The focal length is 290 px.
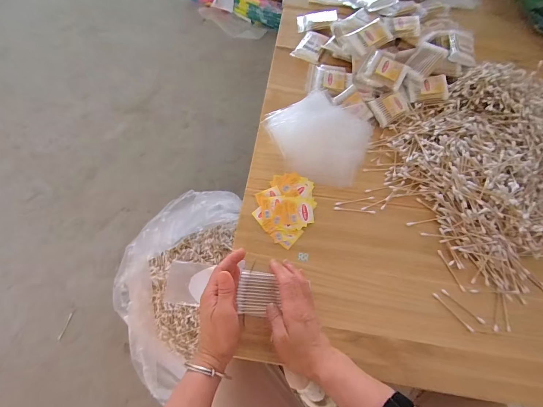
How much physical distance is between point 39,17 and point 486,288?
6.926 ft

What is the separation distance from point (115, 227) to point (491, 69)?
110.6 cm

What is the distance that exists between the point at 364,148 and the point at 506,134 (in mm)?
236

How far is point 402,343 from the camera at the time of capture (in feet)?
1.34

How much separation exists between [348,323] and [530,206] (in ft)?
1.09

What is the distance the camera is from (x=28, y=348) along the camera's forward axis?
2.788 feet

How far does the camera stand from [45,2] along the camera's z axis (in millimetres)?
1530

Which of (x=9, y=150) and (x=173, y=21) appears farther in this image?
(x=173, y=21)

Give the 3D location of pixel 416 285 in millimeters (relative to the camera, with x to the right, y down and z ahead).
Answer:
(223, 126, 442)

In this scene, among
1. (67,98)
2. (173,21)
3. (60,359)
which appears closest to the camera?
(60,359)

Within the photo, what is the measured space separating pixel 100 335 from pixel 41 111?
94.2 centimetres

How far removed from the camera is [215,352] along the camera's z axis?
33.2 centimetres

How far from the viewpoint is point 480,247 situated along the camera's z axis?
44.4cm

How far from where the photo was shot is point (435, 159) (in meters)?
0.49

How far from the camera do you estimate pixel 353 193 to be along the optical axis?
0.50 m

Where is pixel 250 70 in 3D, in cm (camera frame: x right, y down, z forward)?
(-9.0, -56.9, 122.3)

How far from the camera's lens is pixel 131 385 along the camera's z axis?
0.84 meters

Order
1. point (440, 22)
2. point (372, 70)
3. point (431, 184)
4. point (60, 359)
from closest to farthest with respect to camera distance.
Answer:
point (431, 184) < point (372, 70) < point (440, 22) < point (60, 359)

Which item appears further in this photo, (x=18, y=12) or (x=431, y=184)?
(x=18, y=12)

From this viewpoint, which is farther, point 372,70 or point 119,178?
point 119,178

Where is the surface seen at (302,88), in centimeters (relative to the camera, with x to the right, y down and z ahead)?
(6.1, -22.5, 56.0)

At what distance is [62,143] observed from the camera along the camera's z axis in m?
1.13

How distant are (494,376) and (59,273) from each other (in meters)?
1.16
